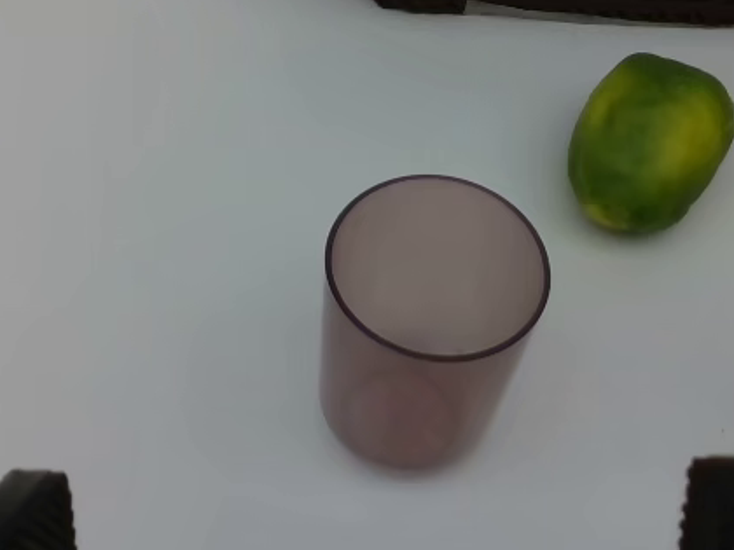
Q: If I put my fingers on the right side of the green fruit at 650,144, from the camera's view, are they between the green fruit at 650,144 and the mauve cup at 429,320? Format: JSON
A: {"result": "no"}
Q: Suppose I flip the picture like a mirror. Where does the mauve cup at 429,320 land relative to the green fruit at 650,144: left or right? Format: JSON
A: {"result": "right"}
